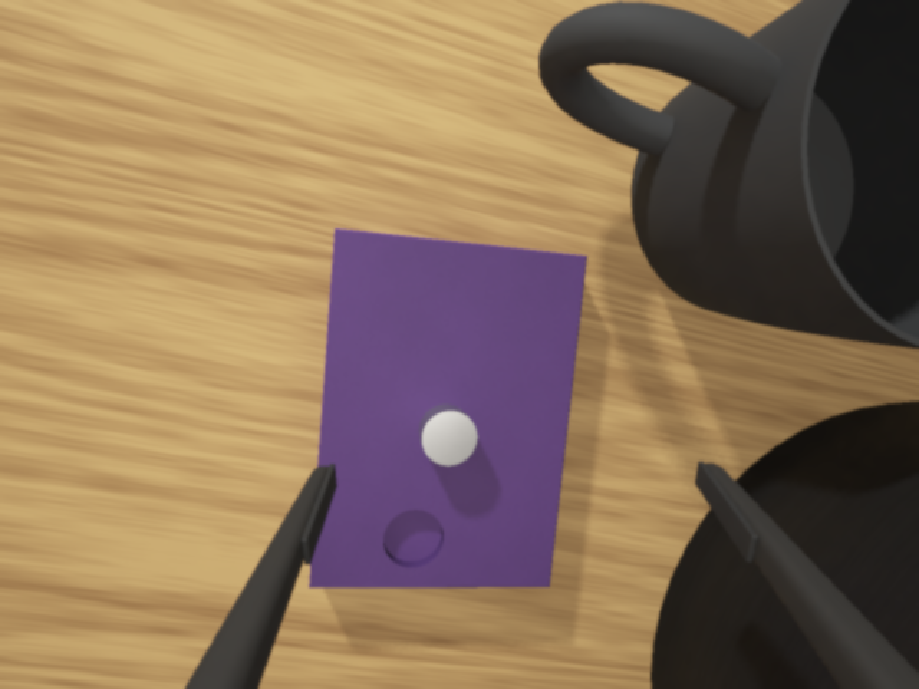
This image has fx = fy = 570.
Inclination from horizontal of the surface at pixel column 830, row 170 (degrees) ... 0°
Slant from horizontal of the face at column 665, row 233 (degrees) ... 85°
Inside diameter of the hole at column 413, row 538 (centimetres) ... 1.6 centimeters
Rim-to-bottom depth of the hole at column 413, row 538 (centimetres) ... 0.3 centimeters
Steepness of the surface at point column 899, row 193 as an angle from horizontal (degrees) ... 85°
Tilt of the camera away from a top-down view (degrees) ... 12°
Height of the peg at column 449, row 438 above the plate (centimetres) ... 0.8 centimeters
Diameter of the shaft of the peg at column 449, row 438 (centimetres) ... 1.4 centimeters
